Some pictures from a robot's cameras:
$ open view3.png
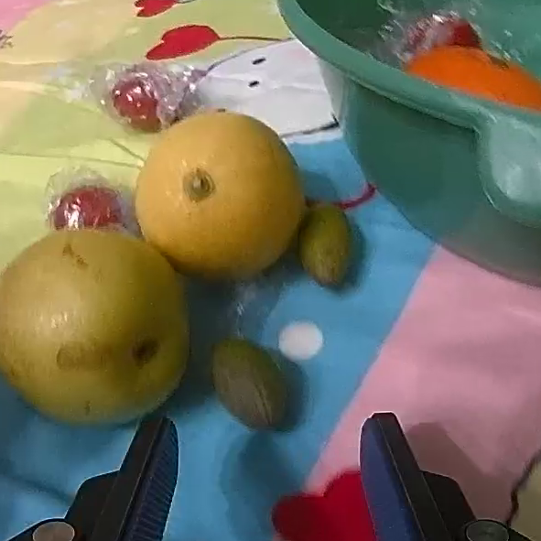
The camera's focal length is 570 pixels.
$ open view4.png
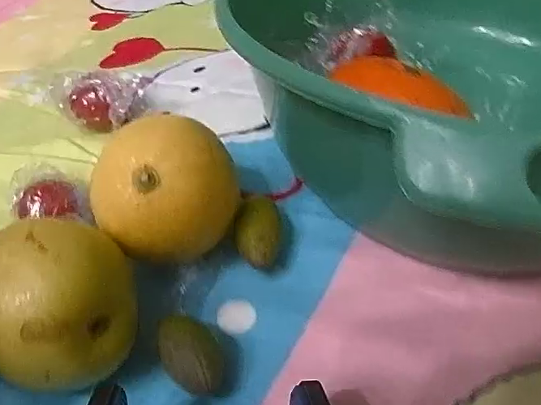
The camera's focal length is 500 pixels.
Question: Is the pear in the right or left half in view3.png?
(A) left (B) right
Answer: (A)

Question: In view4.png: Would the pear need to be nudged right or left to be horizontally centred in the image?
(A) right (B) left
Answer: (A)

